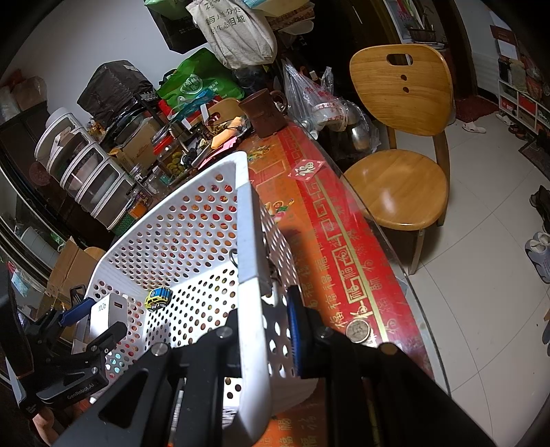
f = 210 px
The surface at x=152, y=289 and the surface at x=366, y=229: which is further from the camera?
(1) the surface at x=366, y=229 (2) the surface at x=152, y=289
(2)
From the camera, how far is the surface at x=132, y=282?
(1) 1281 mm (2) 301 mm (3) 621 mm
(2)
How far off is the surface at x=409, y=188 from whoever took this picture?
(1) 3764 mm (2) 2074 mm (3) 629 mm (4) 1142 mm
(3)
The surface at x=243, y=360 is it farther from camera than the surface at x=111, y=174?
(1) No (2) Yes
(1)
what is distance of the surface at x=296, y=160 to the camera
(1) 2039 mm (2) 386 mm (3) 1171 mm (4) 672 mm
(2)
Calculate the distance from the surface at x=366, y=229 to the surface at x=132, y=282.
(1) 797 mm (2) 369 mm
(2)
